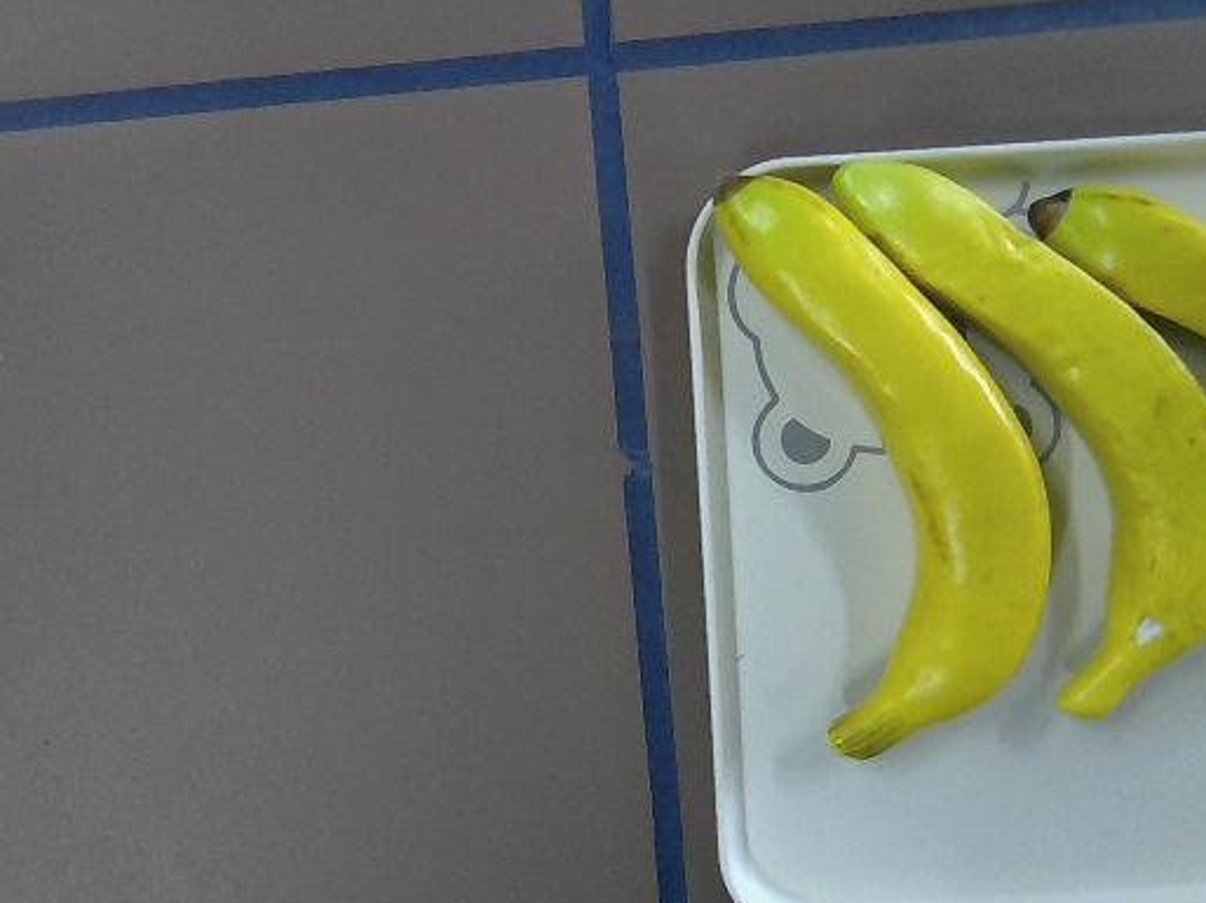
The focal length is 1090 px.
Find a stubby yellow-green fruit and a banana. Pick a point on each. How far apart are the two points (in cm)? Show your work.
Stubby yellow-green fruit: at (1153, 252), depth ~ 33.3 cm
Banana: at (956, 439), depth ~ 33.6 cm
Gap across the image ~ 8.3 cm
Depth gap = 33.6 - 33.3 = 0.3 cm
Total distance = sqrt(gap across the image**2 + depth gap**2) = sqrt(8.3**2 + 0.3**2) = 8.3 cm
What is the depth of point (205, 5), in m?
0.363
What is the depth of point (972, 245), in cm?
33.3
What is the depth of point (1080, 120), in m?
0.360
